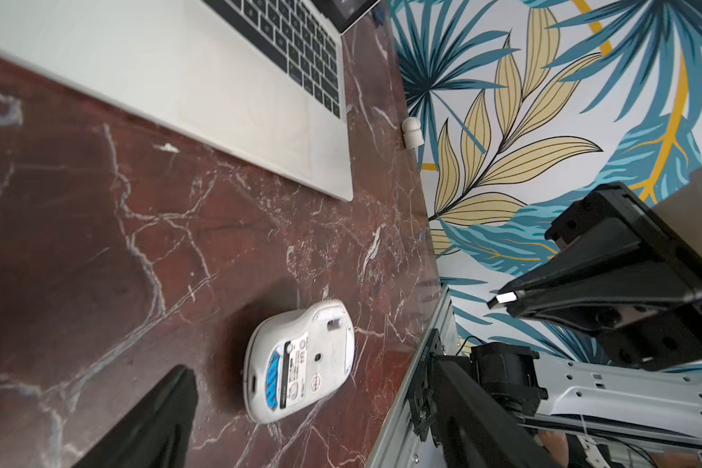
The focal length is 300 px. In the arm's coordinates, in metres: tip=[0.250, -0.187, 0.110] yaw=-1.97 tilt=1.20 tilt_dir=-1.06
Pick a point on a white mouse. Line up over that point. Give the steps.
White mouse: pixel (301, 350)
Where the gripper would land: (144, 358)
Error right in the picture ≈ 0.087 m
Error up in the picture ≈ -0.001 m
Picture right, in the arm's axes = (cos(yaw), sin(yaw)) = (cos(-1.97), sin(-1.97)) = (-0.389, -0.921)
Picture up, in the arm's axes = (-sin(yaw), cos(yaw)) = (0.921, -0.389)
Move = error right × picture right + error up × picture up = 0.087 × (-0.389, -0.921) + (-0.001) × (0.921, -0.389) = (-0.035, -0.080) m
Target = tip + move = (0.250, -0.187) + (-0.035, -0.080) = (0.215, -0.267) m
Distance to move = √((-0.035)² + (-0.080)²) = 0.087 m
Lined up before moving (within 0.02 m)? 0.087 ≥ 0.02, so no
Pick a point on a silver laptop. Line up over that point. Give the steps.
Silver laptop: pixel (194, 33)
Where the gripper would land: (144, 358)
Error right in the picture ≈ -0.010 m (measured parallel to the ground, though from here the point appears right of the landing spot)
Error up in the picture ≈ 0.180 m
Picture right, in the arm's axes = (cos(yaw), sin(yaw)) = (cos(-1.97), sin(-1.97)) = (-0.389, -0.921)
Picture up, in the arm's axes = (-sin(yaw), cos(yaw)) = (0.921, -0.389)
Move = error right × picture right + error up × picture up = -0.010 × (-0.389, -0.921) + 0.180 × (0.921, -0.389) = (0.170, -0.061) m
Target = tip + move = (0.250, -0.187) + (0.170, -0.061) = (0.420, -0.248) m
Distance to move = √(0.170² + (-0.061)²) = 0.181 m
Lined up before moving (within 0.02 m)? 0.181 ≥ 0.02, so no
